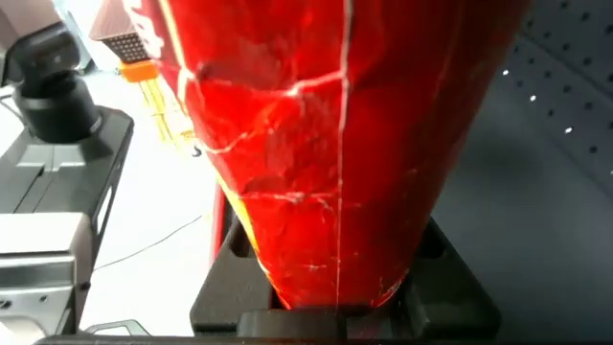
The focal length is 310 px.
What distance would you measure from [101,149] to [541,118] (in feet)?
1.742

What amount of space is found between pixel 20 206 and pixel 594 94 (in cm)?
58.7

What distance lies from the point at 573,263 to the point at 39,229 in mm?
500

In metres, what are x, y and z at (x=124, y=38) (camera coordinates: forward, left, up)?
(0.667, 0.389, 0.286)

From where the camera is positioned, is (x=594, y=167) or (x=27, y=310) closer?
(x=594, y=167)

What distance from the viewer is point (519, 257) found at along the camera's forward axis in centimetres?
21.7

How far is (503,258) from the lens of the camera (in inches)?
8.57

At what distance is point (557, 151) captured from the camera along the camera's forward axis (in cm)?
27.1

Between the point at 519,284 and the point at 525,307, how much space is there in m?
0.015

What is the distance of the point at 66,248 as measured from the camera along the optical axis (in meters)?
0.336

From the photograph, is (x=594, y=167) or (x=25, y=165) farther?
(x=25, y=165)

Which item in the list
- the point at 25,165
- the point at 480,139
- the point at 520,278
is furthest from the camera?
the point at 25,165

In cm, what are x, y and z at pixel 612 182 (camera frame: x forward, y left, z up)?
(23.4, -23.1, -0.8)

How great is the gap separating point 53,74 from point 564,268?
1.778ft

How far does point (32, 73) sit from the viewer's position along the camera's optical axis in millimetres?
360

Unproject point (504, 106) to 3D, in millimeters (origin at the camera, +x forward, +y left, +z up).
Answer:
(321, -206, 67)

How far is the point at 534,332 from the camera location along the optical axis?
0.616 feet

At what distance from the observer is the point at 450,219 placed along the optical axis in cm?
23.9

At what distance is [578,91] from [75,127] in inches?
22.05

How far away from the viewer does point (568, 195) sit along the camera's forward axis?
0.243 m

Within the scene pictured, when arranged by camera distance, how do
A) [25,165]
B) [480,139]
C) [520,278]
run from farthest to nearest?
[25,165] > [480,139] > [520,278]

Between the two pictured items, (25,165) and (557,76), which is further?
(25,165)

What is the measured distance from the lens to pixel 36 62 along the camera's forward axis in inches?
13.98
